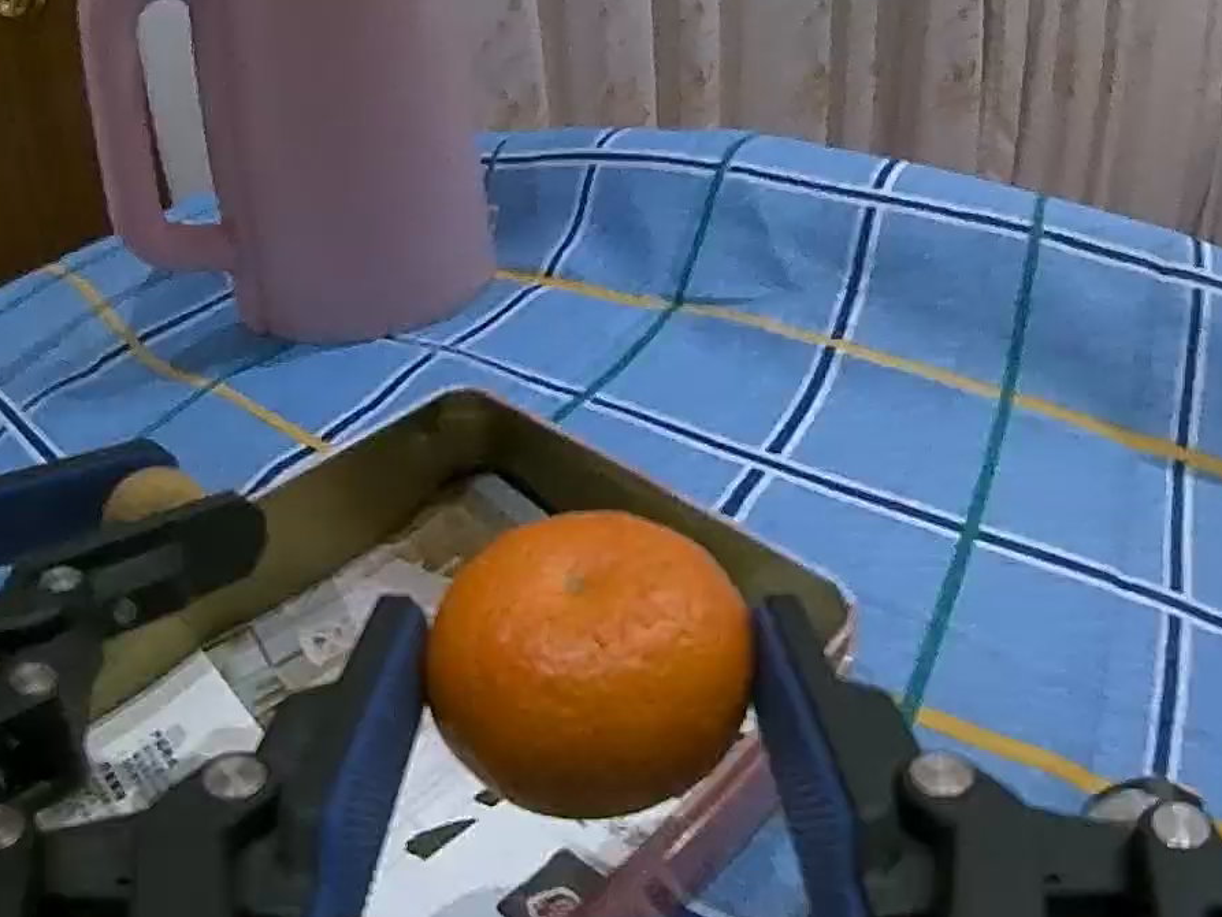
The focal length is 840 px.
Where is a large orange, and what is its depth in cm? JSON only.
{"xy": [587, 669], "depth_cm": 10.1}
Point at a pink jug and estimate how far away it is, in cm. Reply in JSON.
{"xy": [329, 65], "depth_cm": 32.8}
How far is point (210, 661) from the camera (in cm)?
22.7
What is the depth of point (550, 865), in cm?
17.6
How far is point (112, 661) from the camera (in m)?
0.207
